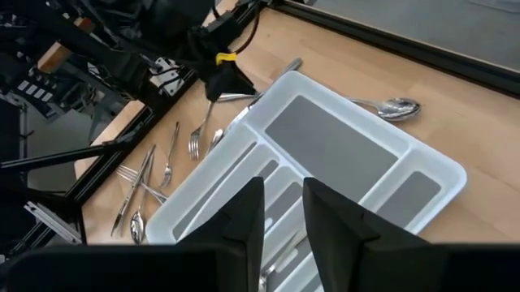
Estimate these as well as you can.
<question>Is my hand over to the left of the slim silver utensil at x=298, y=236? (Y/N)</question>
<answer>Y</answer>
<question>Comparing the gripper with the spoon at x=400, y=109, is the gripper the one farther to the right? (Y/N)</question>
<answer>N</answer>
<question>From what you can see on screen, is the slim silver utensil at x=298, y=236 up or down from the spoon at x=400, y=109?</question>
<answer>down</answer>
